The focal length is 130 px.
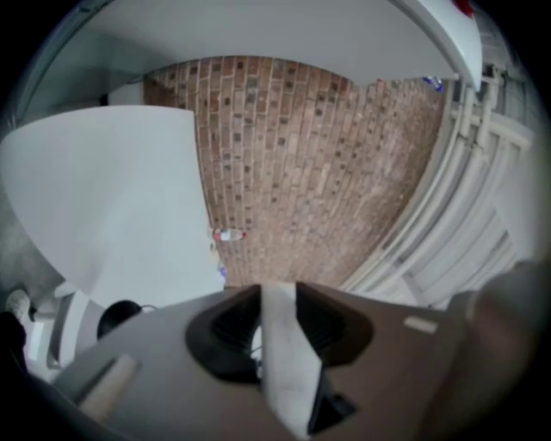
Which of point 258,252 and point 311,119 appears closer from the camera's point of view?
point 311,119

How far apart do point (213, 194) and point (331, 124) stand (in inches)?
31.78

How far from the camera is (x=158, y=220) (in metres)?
0.303

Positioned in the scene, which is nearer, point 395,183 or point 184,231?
point 184,231

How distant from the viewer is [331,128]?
23.45 inches

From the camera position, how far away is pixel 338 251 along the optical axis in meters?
1.286

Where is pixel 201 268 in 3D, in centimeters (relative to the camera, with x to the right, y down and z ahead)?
(-39.5, 25.3, 60.1)

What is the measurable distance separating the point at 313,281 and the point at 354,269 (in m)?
0.619

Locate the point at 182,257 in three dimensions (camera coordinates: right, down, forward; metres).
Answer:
(-0.367, 0.146, 0.436)

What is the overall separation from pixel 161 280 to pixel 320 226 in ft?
3.400

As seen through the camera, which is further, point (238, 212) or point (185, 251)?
point (238, 212)

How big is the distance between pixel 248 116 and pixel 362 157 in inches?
28.24

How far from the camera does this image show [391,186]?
0.851m

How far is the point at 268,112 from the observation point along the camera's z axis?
1.741ft

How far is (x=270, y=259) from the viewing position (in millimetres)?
1242

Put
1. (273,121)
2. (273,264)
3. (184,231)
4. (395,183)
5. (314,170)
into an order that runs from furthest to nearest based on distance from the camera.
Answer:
(273,264) → (395,183) → (314,170) → (273,121) → (184,231)

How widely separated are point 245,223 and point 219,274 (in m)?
0.444

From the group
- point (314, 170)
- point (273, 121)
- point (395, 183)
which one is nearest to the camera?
point (273, 121)

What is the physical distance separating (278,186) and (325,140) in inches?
15.21

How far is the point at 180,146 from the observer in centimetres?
36.5

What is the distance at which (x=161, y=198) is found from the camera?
0.309 m

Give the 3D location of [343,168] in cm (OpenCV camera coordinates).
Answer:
(42.5, -33.1, 74.4)

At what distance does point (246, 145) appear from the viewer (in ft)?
2.051
